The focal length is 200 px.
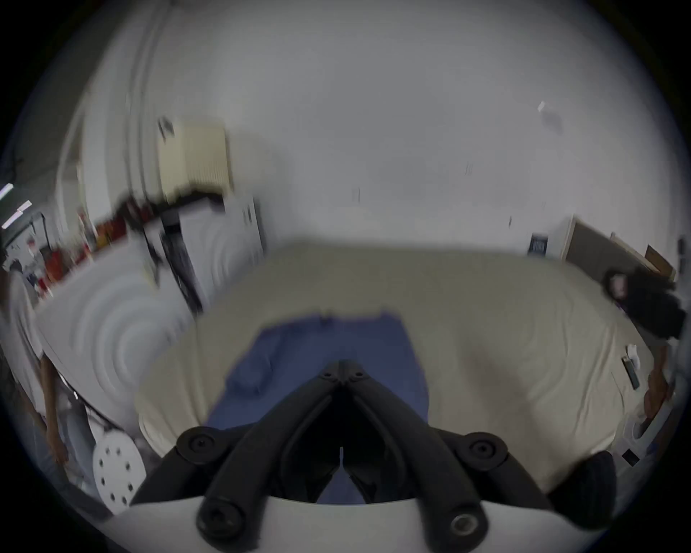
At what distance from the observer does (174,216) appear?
22.42 inches

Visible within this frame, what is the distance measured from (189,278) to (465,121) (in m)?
1.555

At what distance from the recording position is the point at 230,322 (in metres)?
0.551

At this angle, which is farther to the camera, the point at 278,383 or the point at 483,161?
the point at 483,161

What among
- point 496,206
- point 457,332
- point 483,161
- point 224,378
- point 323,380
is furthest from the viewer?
point 496,206

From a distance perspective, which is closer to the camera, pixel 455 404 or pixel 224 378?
pixel 455 404

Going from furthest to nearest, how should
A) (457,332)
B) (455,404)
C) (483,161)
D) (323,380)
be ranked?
(483,161), (457,332), (455,404), (323,380)

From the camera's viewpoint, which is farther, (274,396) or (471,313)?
(471,313)

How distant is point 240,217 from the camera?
927 mm

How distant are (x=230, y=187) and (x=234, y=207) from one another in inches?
13.90

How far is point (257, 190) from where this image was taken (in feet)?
3.794

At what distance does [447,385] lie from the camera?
1.186ft

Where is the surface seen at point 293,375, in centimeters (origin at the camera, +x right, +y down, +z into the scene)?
(-11.6, 21.7, 40.9)

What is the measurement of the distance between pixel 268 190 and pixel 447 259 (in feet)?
3.603

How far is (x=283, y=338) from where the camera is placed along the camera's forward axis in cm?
50.1

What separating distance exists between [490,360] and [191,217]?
1.047 metres

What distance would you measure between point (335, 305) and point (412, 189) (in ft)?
2.653

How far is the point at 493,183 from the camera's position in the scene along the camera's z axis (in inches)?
35.47

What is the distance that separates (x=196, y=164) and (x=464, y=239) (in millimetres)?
1572

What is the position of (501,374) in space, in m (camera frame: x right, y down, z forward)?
(0.367, 0.229, 0.353)

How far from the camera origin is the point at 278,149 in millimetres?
1010

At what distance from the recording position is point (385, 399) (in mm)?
72

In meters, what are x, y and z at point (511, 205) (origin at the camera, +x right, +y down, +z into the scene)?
(1.015, -0.442, 0.931)
